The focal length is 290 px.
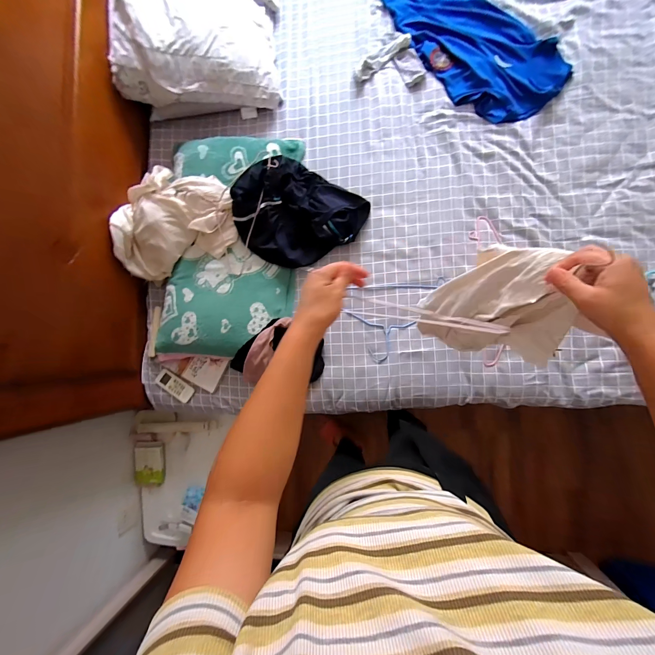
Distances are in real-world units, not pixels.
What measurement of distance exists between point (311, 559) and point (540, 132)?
1.179 metres

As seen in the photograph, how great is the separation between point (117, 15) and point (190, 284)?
31.54 inches

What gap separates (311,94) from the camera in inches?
37.63

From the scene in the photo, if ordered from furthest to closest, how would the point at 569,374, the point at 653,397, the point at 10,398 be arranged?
the point at 569,374 > the point at 10,398 > the point at 653,397

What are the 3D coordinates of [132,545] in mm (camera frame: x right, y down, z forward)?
(-749, 836, 1100)

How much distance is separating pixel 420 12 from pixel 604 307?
1.159m

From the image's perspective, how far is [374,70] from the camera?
92.1 centimetres

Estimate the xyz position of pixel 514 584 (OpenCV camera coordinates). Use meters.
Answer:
(0.125, 0.172, 0.192)

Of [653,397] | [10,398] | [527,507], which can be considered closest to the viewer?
[653,397]

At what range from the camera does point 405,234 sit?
885 millimetres

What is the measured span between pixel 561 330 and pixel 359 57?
1067 mm

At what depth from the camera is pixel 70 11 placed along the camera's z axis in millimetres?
793

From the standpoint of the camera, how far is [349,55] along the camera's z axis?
0.948 meters

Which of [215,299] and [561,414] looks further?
[561,414]

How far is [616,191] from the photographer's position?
32.19 inches

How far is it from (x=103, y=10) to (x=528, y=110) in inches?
50.87

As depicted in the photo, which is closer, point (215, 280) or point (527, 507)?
point (215, 280)

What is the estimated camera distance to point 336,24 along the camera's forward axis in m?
0.965

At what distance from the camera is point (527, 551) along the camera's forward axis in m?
0.206

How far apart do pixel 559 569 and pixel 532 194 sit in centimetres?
95.9

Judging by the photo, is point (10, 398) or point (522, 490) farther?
point (522, 490)

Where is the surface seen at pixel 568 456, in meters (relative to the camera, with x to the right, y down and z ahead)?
(1.051, 0.562, 1.253)

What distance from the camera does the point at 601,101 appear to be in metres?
0.833
